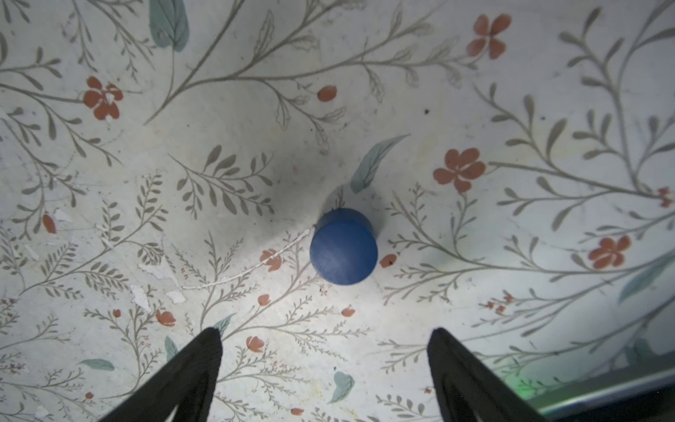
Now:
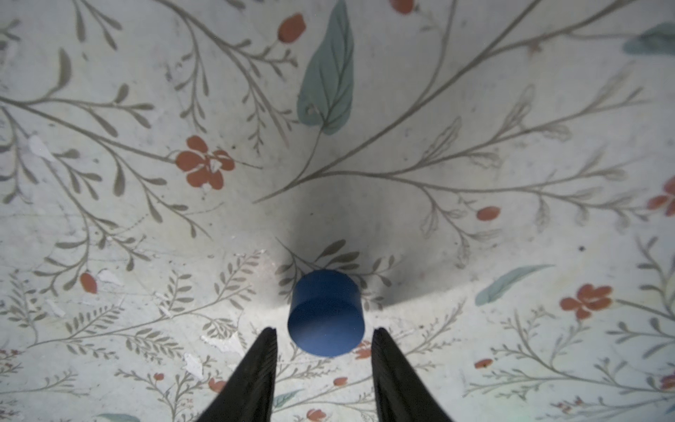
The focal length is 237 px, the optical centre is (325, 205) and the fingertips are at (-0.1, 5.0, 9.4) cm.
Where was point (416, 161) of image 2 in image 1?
[251, 58]
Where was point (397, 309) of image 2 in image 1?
[286, 209]
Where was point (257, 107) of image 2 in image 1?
[125, 42]
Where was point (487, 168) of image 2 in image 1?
[309, 51]
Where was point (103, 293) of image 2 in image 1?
[60, 232]
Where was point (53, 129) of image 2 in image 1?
[4, 93]
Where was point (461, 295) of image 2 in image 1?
[336, 184]
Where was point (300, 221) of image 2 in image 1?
[181, 134]
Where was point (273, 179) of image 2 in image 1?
[152, 100]
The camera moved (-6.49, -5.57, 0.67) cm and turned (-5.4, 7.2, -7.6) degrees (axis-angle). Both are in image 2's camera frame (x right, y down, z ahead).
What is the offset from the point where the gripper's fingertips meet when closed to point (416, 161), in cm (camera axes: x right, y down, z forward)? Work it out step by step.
Match in image 1: (251, 58)
Lens distortion: small
Without the rotation = (251, 58) rotated by (5.4, -7.2, 7.6) degrees = (235, 5)
Parallax in x = 235 - 416 = -181 px
Pixels from centre = 235 - 325 = -90 px
Depth = (focal length × move right - pixels from centre × move ahead) / parallax = (237 × (-6.49) - (-90) × 0.67) / (-181) = (-1538.13 - (-60.3)) / (-181) = -1477.83 / (-181) = 8.2 cm
Right of the camera = (x - centre x) × depth / focal length = (416 - 325) × 8.2 / 237 = 3.1 cm
Down from the camera = (y - centre y) × depth / focal length = (161 - 205) × 8.2 / 237 = -1.5 cm
Offset = (right, down, depth) - fingertips = (3.1, -1.5, 8.2) - (-0.1, 5.0, 9.4) = (3.2, -6.5, -1.2) cm
Is that point where the fingertips would close? no
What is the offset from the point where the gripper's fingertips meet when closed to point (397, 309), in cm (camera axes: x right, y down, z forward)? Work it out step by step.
Match in image 1: (286, 209)
Lens distortion: small
Without the rotation = (286, 209) rotated by (5.4, -7.2, 7.6) degrees = (256, 179)
Parallax in x = 256 - 397 = -141 px
Pixels from centre = 256 - 325 = -69 px
Depth = (focal length × move right - pixels from centre × move ahead) / parallax = (237 × (-6.49) - (-69) × 0.67) / (-141) = (-1538.13 - (-46.23)) / (-141) = -1491.9 / (-141) = 10.6 cm
Right of the camera ≈ 3.2 cm
Down from the camera ≈ 4.3 cm
Offset = (right, down, depth) - fingertips = (3.2, 4.3, 10.6) - (-0.1, 5.0, 9.4) = (3.3, -0.7, 1.2) cm
Is that point where the fingertips would close? maybe
